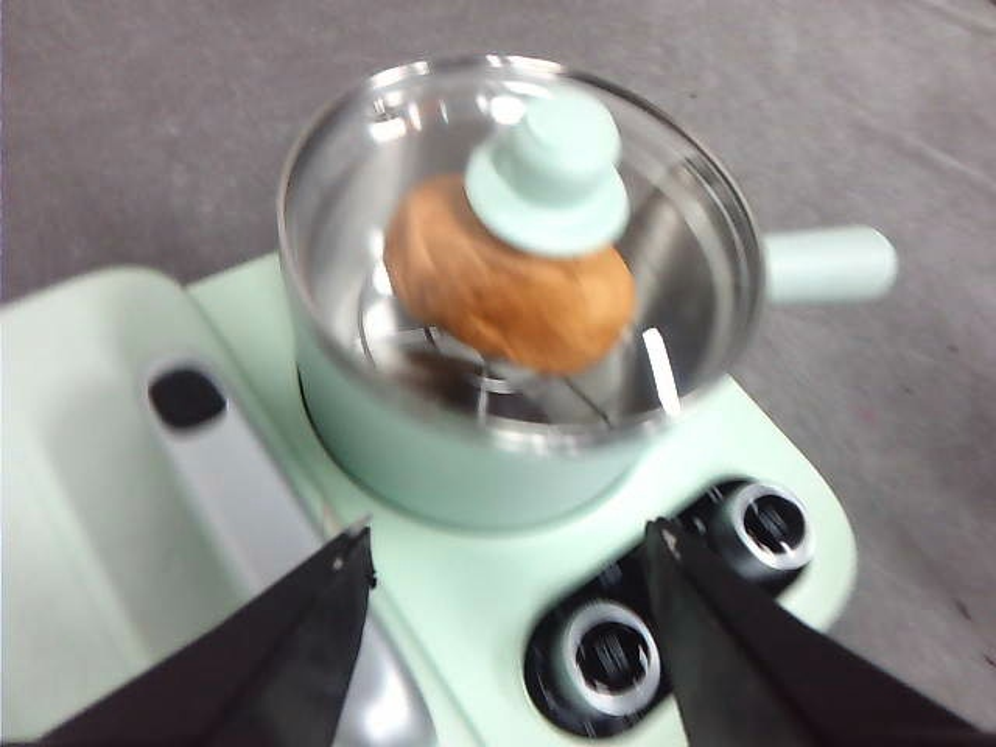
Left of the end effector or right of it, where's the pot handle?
right
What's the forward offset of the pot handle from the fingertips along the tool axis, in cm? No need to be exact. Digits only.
18
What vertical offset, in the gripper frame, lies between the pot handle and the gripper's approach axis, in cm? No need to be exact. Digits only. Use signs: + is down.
-1
